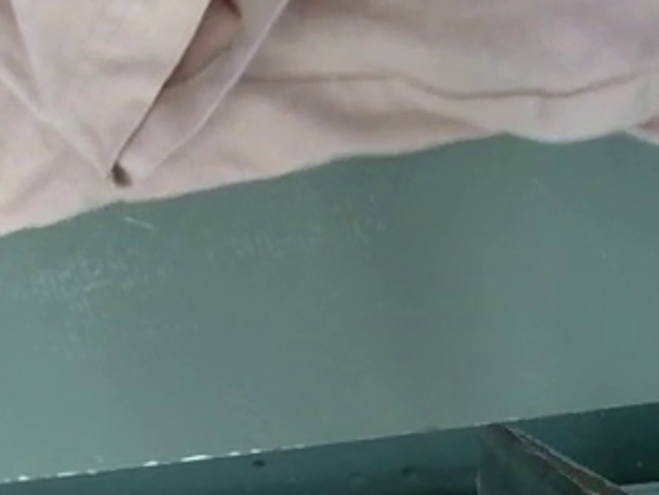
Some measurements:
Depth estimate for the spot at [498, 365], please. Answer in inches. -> Seen from the camera, the spot at [498, 365] lies at a depth of 11.2 inches.
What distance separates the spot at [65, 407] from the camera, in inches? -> Looking through the camera, the spot at [65, 407] is about 12.7 inches away.
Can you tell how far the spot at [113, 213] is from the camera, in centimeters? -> Seen from the camera, the spot at [113, 213] lies at a depth of 29.4 centimeters.
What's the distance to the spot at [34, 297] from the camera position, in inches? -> The spot at [34, 297] sits 12.2 inches from the camera.
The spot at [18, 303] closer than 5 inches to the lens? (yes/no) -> no
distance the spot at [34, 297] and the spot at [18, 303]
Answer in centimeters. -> Straight-line distance, the spot at [34, 297] to the spot at [18, 303]: 0.8 centimeters.
